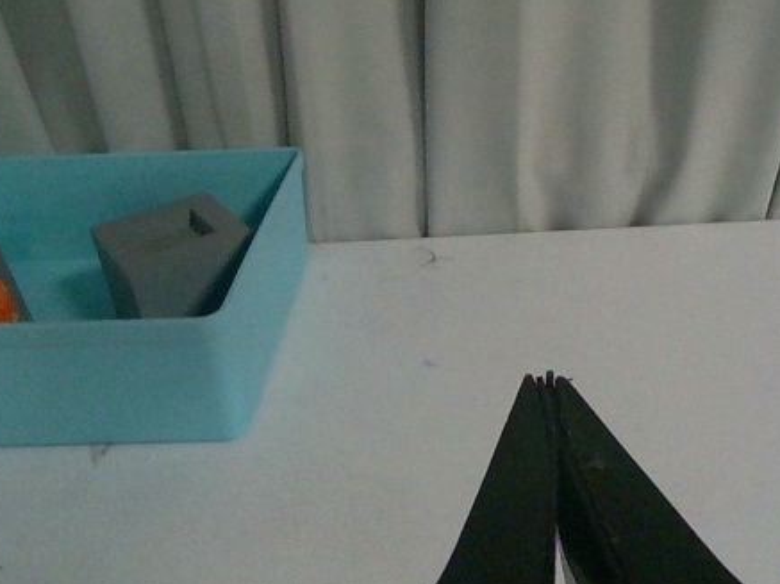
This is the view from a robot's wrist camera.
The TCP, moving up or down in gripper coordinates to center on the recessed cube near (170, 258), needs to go 18.7 cm down.
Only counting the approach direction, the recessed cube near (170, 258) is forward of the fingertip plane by 33.2 cm.
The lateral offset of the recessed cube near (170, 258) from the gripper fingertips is 20.6 cm left.
